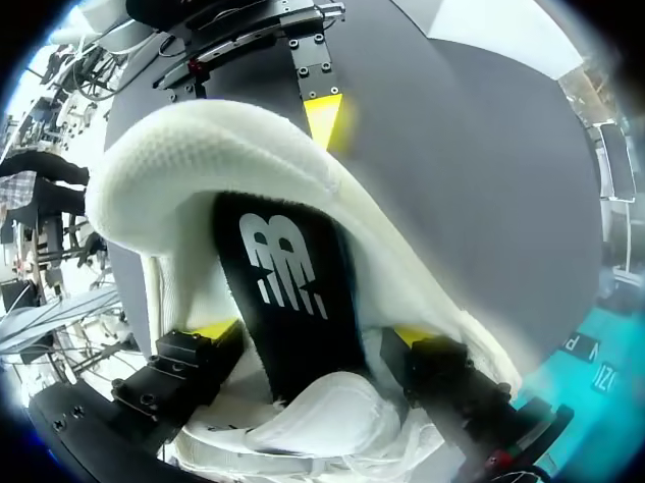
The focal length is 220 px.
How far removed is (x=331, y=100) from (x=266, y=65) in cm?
9.4

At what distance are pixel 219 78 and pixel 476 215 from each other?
232mm

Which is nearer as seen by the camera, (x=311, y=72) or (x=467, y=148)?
(x=311, y=72)

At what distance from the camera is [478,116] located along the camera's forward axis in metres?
0.12

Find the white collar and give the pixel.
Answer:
(199, 150)

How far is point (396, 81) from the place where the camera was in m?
0.12

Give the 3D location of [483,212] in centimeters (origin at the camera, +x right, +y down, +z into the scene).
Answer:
(11.9, -2.2, 12.5)

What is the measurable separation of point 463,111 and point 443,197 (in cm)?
7.9

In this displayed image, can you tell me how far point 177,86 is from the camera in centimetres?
8.9

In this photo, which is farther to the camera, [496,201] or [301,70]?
[496,201]

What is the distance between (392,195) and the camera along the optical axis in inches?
5.10

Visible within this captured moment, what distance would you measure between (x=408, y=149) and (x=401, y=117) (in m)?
0.03

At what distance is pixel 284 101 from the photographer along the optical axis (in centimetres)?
12.8

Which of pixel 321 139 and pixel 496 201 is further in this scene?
pixel 496 201

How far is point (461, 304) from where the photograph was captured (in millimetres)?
132

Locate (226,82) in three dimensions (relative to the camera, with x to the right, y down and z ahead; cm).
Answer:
(-7.8, -13.3, 12.9)

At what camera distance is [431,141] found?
0.12 metres

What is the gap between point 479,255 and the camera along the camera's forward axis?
128 millimetres
